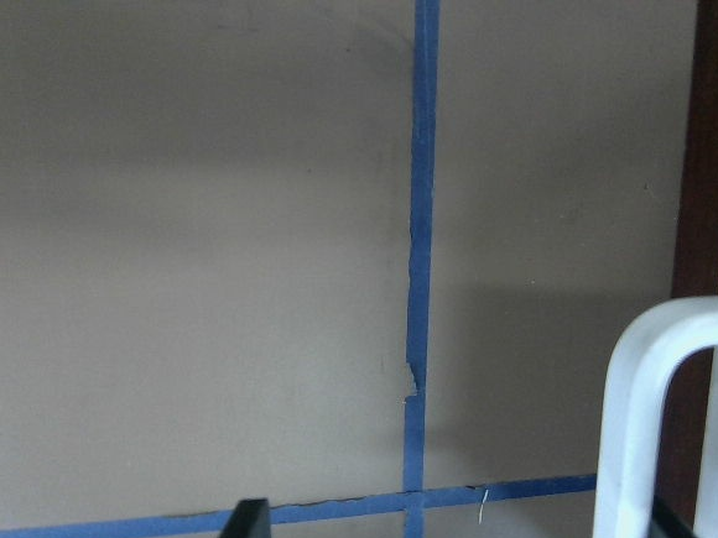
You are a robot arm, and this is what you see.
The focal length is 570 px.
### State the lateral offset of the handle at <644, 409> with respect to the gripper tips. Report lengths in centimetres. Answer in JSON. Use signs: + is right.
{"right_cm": 5.1}

